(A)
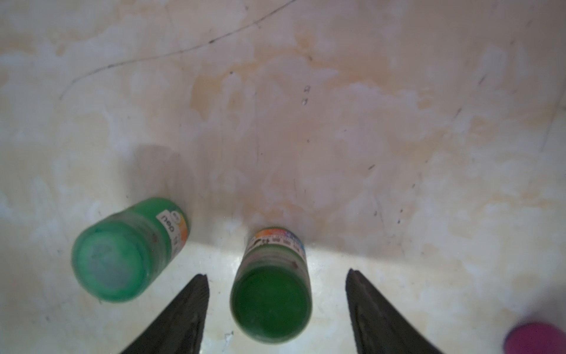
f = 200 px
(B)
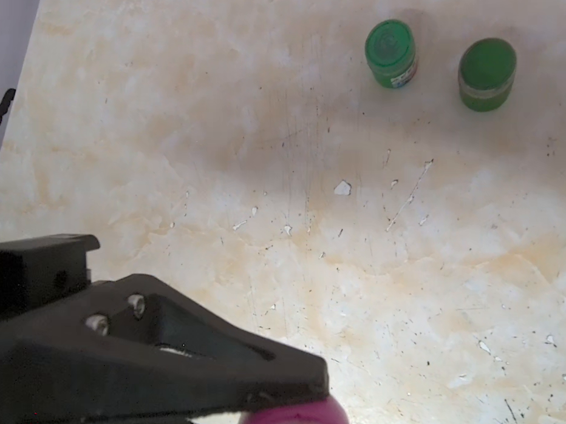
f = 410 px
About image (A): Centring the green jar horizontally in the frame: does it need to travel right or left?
Right
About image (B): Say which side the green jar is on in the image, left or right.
Right
